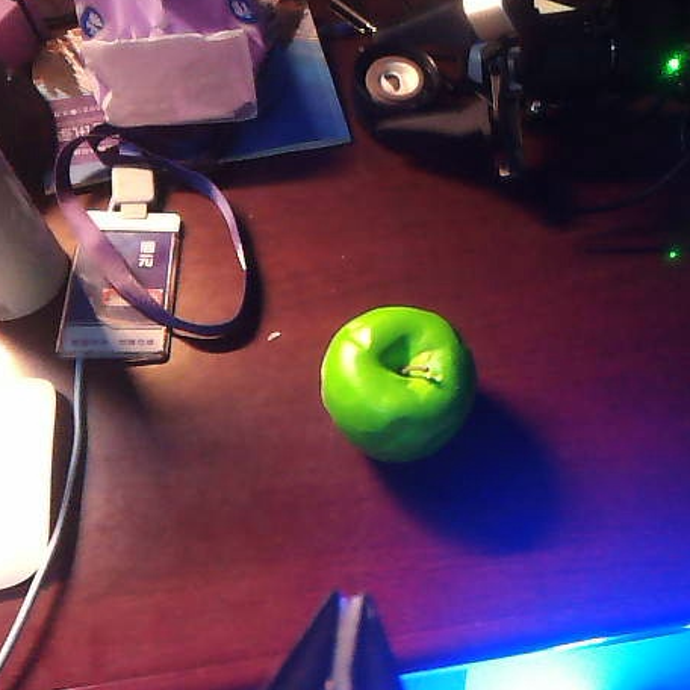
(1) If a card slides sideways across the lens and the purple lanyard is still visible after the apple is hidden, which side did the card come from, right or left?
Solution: right
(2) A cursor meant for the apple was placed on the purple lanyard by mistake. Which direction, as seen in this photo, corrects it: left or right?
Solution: right
